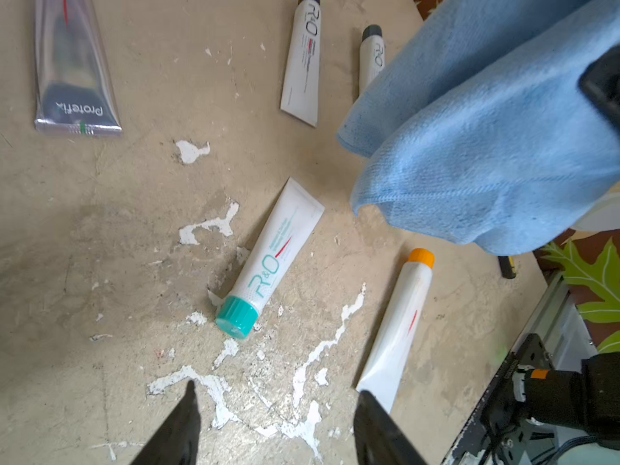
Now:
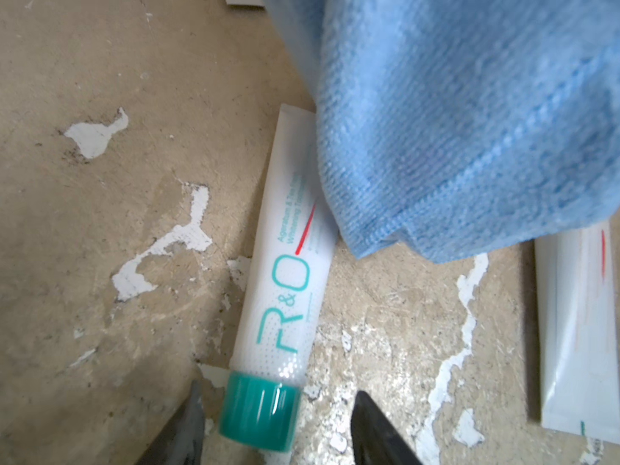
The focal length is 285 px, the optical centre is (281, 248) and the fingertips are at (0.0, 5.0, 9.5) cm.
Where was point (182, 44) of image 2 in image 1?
[249, 120]
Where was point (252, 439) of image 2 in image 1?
[229, 329]
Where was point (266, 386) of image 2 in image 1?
[246, 306]
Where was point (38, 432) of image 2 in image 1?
[125, 288]
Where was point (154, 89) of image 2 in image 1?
[227, 139]
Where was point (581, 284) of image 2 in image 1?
[397, 331]
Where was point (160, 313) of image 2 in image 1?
[197, 258]
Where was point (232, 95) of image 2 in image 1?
[266, 160]
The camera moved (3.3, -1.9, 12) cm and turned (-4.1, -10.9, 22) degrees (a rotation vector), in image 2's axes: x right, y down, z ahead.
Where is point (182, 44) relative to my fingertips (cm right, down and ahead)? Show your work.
Match in image 1: (249, 120)
Lens distortion: small, but non-square pixels can throw off triangulation
Estimated depth ≈ 17.0 cm
Right of the camera ≈ -6.0 cm
Down from the camera ≈ -11.4 cm
From the fingertips = (right, down, depth) − fingertips = (-6.0, -11.4, 17.0) − (0.0, 5.0, 9.5) = (-6.0, -16.4, 7.5) cm
Between the fingers? no
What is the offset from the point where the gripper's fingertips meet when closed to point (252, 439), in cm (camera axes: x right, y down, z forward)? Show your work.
Match in image 1: (229, 329)
Lens distortion: small
Without the rotation = (229, 329) rotated by (4.1, 10.9, -22) degrees = (312, 310)
Shift in y = 310 − 439 = -129 px
Pixels from centre = 310 − 248 = 62 px
Depth = (focal length × move down − pixels from centre × move ahead) / shift = (285 × (-1.9) − 62 × 12) / (-129) = (-541.5 − 744) / (-129) = -1285.5 / (-129) = 10.0 cm
Right of the camera ≈ -1.0 cm
Down from the camera ≈ 6.3 cm
From the fingertips = (right, down, depth) − fingertips = (-1.0, 6.3, 10.0) − (0.0, 5.0, 9.5) = (-1.0, 1.3, 0.5) cm
Between the fingers? maybe
